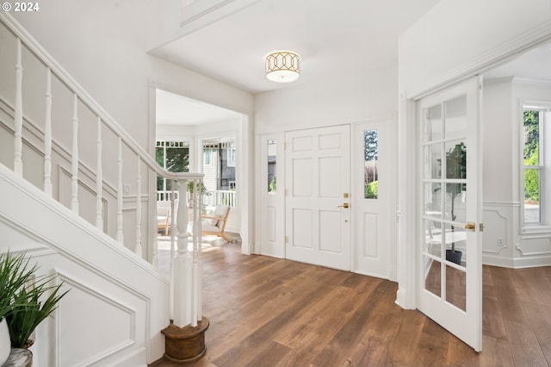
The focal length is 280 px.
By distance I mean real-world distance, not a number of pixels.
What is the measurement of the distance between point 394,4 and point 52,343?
3.27 meters

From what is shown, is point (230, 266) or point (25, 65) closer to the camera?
point (25, 65)

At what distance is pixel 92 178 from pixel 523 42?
11.2 feet

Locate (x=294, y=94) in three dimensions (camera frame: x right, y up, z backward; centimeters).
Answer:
(30, 137, -425)

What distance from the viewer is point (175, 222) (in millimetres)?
2109

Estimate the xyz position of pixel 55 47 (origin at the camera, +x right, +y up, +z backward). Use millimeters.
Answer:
(-1915, 1180, -2410)

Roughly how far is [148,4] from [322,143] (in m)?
2.67

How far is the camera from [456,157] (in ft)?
7.26

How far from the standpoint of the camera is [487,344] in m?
2.08

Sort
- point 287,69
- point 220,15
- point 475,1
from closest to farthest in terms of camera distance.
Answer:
1. point 475,1
2. point 220,15
3. point 287,69

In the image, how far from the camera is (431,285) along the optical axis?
2455 millimetres

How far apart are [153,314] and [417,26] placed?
10.5 feet

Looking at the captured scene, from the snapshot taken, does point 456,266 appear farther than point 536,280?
No

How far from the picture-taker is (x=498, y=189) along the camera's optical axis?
13.3ft

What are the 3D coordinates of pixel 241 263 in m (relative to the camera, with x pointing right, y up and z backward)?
(-0.51, -1.20, -4.17)

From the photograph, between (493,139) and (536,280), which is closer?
(536,280)

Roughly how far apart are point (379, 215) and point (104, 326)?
10.1 feet

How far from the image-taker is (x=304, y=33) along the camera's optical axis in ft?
8.92

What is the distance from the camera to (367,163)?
3.68 m

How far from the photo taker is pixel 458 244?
7.23ft

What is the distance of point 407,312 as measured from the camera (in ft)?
8.52

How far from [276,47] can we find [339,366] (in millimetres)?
2963

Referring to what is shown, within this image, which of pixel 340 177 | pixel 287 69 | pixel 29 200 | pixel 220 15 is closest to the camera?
pixel 29 200
